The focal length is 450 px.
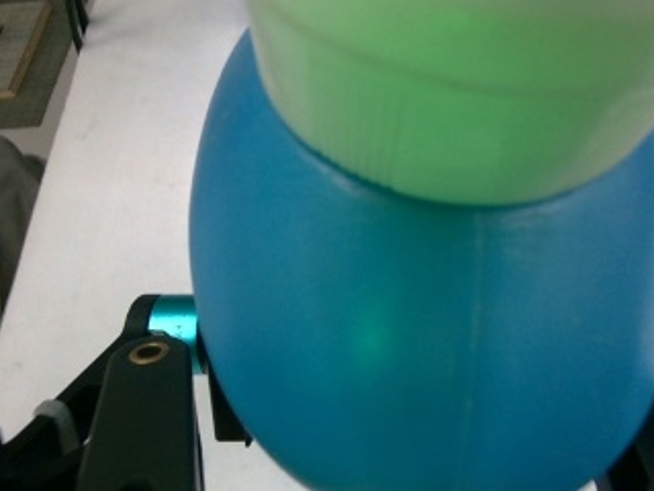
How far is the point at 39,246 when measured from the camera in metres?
0.26

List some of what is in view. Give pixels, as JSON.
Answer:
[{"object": "bottle", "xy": [426, 338]}]

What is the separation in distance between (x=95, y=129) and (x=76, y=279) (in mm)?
112

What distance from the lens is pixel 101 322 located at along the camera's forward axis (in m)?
0.24

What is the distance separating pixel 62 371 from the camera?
228 mm

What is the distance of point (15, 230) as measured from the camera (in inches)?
12.58

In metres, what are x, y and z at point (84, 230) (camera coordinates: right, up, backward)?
(-0.146, 0.009, -0.267)

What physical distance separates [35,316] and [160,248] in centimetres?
7.6

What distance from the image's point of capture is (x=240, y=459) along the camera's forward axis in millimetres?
201

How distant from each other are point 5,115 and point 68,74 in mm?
209

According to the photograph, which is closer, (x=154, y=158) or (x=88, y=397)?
(x=88, y=397)

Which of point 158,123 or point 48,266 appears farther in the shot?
point 158,123

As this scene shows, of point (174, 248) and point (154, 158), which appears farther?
point (154, 158)

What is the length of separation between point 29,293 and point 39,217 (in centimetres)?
5.1

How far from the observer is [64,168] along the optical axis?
0.29 metres

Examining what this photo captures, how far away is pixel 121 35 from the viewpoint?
34.6 cm

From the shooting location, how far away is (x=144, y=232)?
0.26 m

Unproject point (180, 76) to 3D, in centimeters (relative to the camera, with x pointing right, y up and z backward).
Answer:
(-10.5, 12.2, -31.9)
